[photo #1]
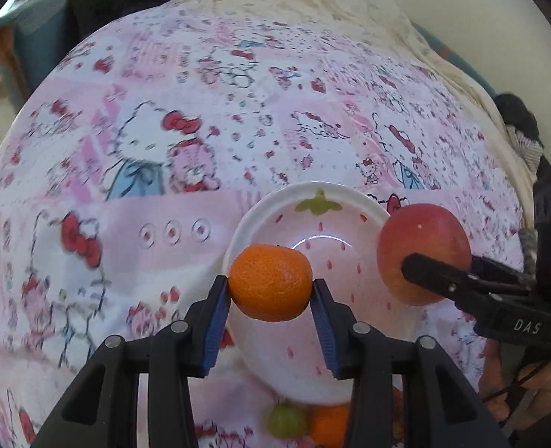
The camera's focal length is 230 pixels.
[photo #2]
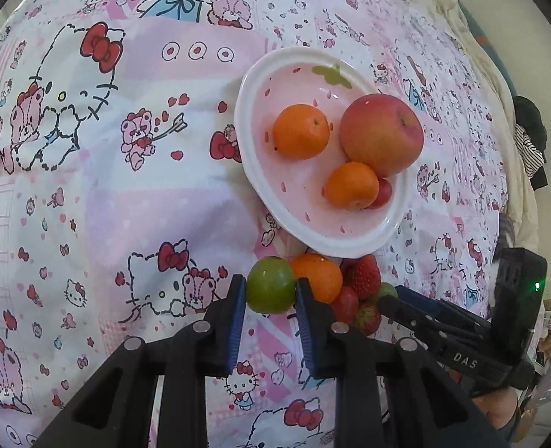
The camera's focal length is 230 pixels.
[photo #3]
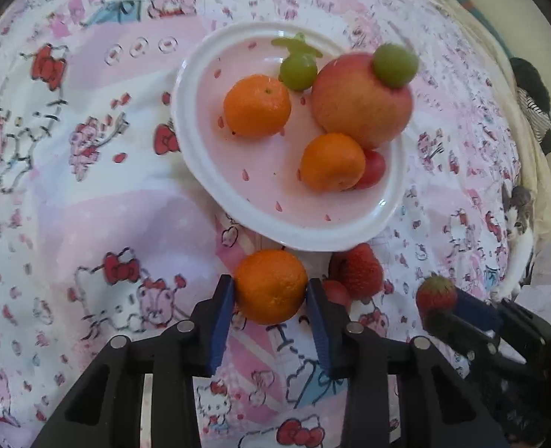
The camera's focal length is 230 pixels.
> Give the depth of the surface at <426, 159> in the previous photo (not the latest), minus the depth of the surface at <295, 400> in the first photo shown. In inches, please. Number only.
4.5
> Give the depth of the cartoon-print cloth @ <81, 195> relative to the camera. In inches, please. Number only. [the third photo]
3.8
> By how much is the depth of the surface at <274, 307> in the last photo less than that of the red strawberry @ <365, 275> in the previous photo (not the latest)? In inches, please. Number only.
2.5
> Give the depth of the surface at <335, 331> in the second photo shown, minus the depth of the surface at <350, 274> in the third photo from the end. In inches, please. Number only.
-5.3
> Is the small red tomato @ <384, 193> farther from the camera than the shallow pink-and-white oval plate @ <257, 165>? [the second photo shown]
Yes
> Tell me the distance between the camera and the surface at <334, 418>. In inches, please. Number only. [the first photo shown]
4.8
